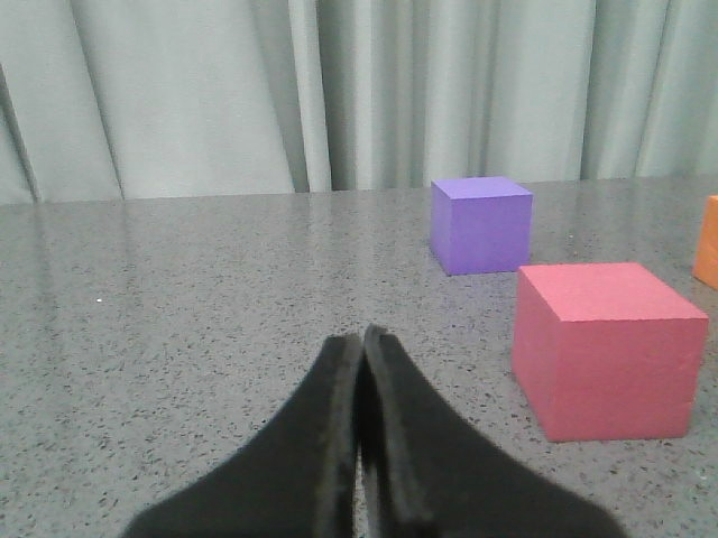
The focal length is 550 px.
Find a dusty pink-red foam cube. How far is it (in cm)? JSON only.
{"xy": [609, 342], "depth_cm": 22.4}
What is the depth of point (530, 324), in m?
0.260
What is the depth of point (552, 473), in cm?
22.2
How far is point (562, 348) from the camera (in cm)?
22.5
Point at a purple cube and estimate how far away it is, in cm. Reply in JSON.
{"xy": [479, 213], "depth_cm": 39.7}
